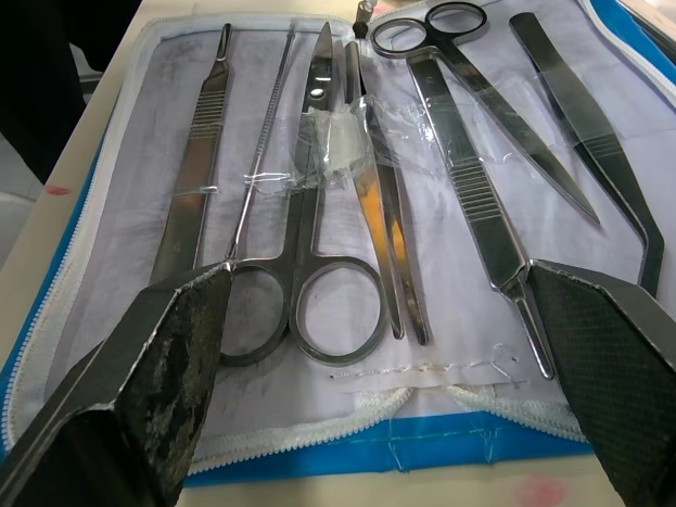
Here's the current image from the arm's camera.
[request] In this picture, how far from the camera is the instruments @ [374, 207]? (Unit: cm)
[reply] It's 11.0 cm away.
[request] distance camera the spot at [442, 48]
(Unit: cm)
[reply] 15.0 cm or so.
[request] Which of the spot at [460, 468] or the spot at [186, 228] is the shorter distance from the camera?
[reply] The spot at [460, 468] is nearer the lens.
